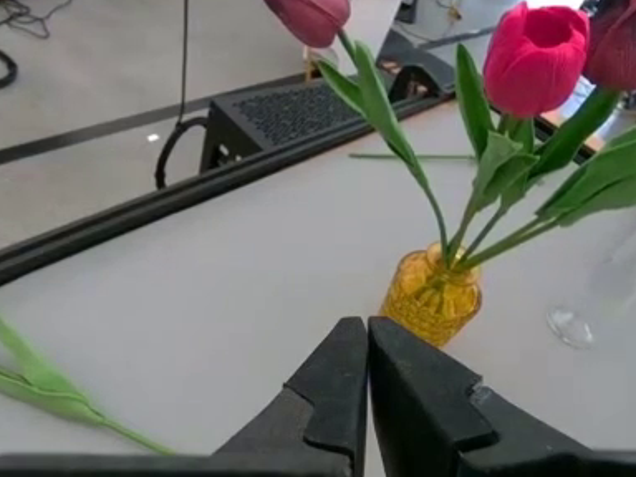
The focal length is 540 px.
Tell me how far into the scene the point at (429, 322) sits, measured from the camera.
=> Around 412 mm
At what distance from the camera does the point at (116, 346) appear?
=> Around 390 mm
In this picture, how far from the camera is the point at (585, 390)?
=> Around 494 mm
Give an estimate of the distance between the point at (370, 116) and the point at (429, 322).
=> Around 172 mm
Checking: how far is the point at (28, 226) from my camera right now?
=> Around 1536 mm
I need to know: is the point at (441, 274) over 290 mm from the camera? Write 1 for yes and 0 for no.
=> 1
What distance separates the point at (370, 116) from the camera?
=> Around 324 mm
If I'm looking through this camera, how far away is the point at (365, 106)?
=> Around 321 mm
